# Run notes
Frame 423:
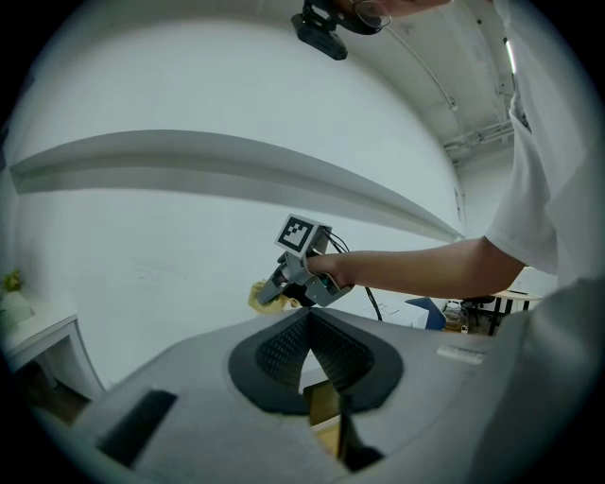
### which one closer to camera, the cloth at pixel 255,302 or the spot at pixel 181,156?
cloth at pixel 255,302

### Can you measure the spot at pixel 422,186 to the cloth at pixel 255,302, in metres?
1.435

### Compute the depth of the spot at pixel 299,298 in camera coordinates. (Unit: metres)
0.258

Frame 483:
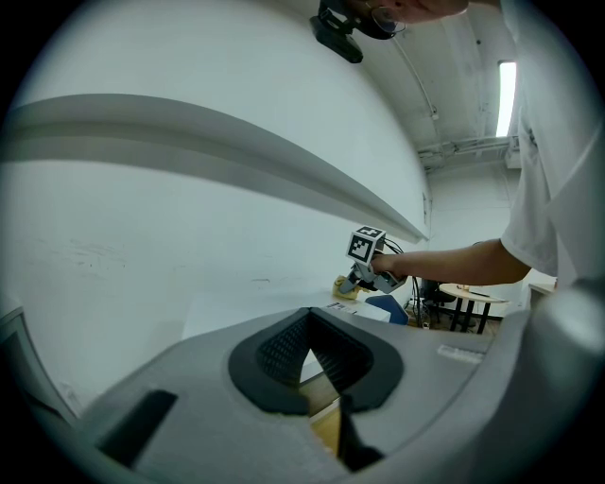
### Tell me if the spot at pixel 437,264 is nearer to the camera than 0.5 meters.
yes

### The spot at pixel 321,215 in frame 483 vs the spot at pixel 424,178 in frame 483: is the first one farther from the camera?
no

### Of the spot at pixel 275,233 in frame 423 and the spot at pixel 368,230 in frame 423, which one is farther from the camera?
spot at pixel 368,230 in frame 423

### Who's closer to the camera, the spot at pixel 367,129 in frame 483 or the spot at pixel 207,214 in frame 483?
spot at pixel 207,214 in frame 483

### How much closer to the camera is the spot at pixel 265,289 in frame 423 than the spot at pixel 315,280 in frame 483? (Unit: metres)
0.445

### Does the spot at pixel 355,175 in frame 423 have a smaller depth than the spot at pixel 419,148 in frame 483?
yes

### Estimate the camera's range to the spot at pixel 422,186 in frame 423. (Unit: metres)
0.973

